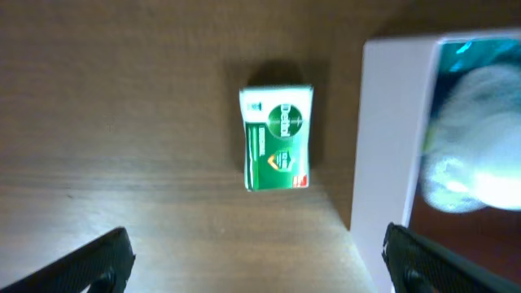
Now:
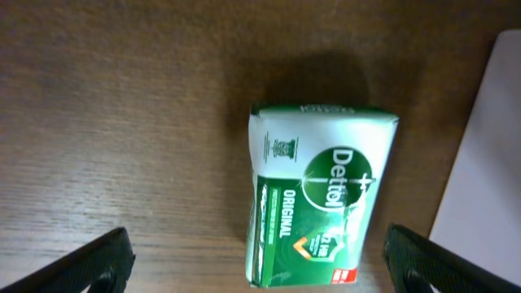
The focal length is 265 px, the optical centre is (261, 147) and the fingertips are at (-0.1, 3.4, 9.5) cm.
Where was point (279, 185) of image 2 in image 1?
[256, 125]
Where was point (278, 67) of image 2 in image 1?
[254, 68]
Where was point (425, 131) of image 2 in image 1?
[338, 98]
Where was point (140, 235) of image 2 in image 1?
[181, 171]
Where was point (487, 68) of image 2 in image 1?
[363, 61]
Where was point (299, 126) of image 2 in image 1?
[262, 94]
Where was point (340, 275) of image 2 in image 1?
[297, 180]
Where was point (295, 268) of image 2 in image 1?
[271, 176]
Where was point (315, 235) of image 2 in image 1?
[278, 154]
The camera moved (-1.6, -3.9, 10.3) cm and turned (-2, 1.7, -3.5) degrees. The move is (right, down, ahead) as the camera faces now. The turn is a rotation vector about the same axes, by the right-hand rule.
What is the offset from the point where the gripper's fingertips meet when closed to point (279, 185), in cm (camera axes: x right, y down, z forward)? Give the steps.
In image 1: (256, 125)
Lens distortion: small
Corrected for the turn = (256, 125) rotated by (2, -1.7, 3.5) degrees = (250, 115)
Disparity in y = 115 - 185 = -70 px
Pixels from centre = 115 - 147 = -32 px
Depth = (focal length × move down - pixels from centre × move ahead) / disparity = (265 × (-3.9) - (-32) × 10.3) / (-70) = (-1033.5 - (-329.6)) / (-70) = -703.9 / (-70) = 10.1 cm
Right of the camera = (x - centre x) × depth / focal length = (279 - 261) × 10.1 / 265 = 0.7 cm
Down from the camera = (y - centre y) × depth / focal length = (185 - 147) × 10.1 / 265 = 1.4 cm
Offset = (right, down, depth) - fingertips = (0.7, 1.4, 10.1) - (-0.1, 3.4, 9.5) = (0.8, -2.0, 0.6) cm
Between the fingers? maybe
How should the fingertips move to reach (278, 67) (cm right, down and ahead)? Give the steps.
In image 1: (254, 68)
Lens distortion: small
Corrected for the turn = (254, 68) rotated by (2, -1.7, 3.5) degrees = (251, 57)
Disparity in x = 251 - 278 = -27 px
Pixels from centre = 251 - 261 = -10 px
Depth = (focal length × move right - pixels from centre × move ahead) / disparity = (265 × (-1.6) - (-10) × 10.3) / (-27) = (-424 - (-103)) / (-27) = -321 / (-27) = 11.9 cm
Right of the camera = (x - centre x) × depth / focal length = (278 - 261) × 11.9 / 265 = 0.8 cm
Down from the camera = (y - centre y) × depth / focal length = (67 - 147) × 11.9 / 265 = -3.6 cm
Offset = (right, down, depth) - fingertips = (0.8, -3.6, 11.9) - (-0.1, 3.4, 9.5) = (0.9, -7.0, 2.4) cm
Between the fingers? no
